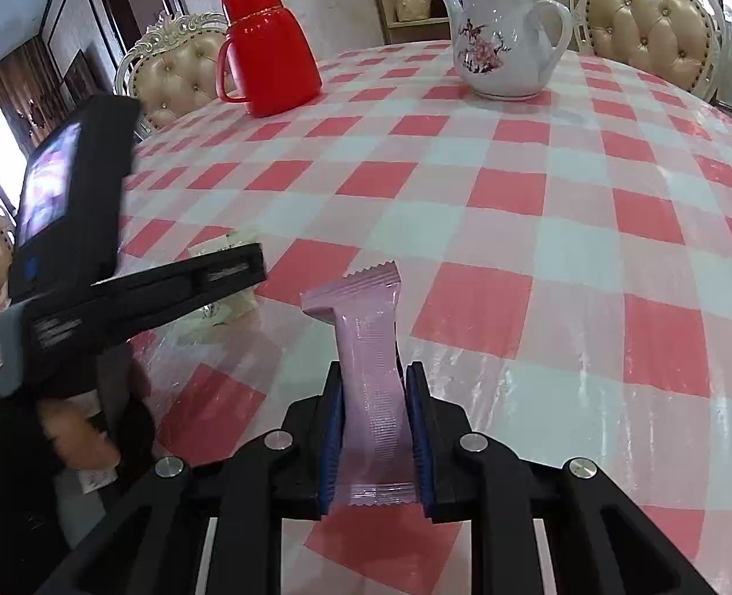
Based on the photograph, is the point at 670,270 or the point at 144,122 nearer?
the point at 670,270

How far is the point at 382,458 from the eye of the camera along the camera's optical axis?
0.098 meters

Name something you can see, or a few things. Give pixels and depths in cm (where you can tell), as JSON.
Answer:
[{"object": "red thermos jug", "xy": [267, 54], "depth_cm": 42.8}, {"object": "white floral teapot", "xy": [502, 44], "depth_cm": 29.8}, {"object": "white packet", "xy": [217, 247]}, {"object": "pink snack bar wrapper", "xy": [371, 364], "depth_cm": 11.2}]

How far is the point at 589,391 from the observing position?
0.135 meters

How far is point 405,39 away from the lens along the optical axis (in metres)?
0.944

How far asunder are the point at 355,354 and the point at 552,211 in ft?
0.606

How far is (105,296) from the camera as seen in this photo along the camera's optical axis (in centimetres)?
9.9

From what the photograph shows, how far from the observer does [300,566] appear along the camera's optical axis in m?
0.114

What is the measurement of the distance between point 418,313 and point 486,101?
324 millimetres

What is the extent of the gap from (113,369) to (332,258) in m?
0.156

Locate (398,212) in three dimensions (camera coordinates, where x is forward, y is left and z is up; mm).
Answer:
(251, -23, 61)

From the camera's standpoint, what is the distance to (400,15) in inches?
35.50

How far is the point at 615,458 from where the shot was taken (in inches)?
4.39

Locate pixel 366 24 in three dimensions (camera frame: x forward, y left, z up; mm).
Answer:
(930, 6, 900)

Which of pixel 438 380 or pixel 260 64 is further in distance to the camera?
pixel 260 64

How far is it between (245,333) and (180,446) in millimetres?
78

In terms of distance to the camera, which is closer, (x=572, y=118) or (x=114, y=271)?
(x=114, y=271)

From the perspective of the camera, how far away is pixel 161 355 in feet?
0.687
